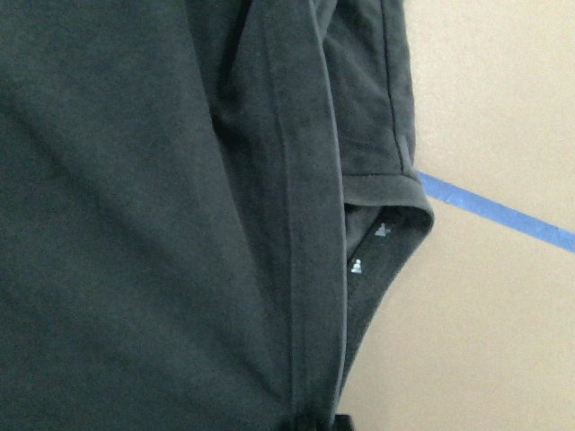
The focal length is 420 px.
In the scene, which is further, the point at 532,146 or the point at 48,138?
the point at 532,146

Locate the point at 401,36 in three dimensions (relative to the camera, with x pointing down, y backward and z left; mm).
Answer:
(-87, -202, -55)

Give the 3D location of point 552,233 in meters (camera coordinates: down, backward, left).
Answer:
(0.010, -0.218, -0.139)

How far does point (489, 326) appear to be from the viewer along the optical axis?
0.669ft

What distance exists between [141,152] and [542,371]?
216 millimetres

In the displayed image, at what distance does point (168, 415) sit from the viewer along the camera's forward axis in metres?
0.154

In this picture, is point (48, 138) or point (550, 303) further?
point (550, 303)

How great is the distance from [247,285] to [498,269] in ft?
0.428

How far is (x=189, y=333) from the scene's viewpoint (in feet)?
0.514

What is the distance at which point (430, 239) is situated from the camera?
0.203 metres

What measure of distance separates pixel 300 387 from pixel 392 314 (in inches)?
2.41

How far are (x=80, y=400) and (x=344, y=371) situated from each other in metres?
0.103

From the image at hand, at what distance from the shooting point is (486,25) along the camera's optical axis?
0.224 metres

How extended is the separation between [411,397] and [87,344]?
0.462ft

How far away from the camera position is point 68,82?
0.158m

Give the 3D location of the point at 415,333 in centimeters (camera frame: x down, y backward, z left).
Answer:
(5.6, -19.5, -5.9)

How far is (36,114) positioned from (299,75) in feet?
0.331

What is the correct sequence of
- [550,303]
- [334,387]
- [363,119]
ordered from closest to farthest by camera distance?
[334,387] < [363,119] < [550,303]

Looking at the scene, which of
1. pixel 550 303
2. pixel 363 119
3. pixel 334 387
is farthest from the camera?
pixel 550 303

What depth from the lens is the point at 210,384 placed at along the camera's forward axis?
0.155 meters

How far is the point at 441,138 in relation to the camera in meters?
0.210

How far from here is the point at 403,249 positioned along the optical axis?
0.192 metres
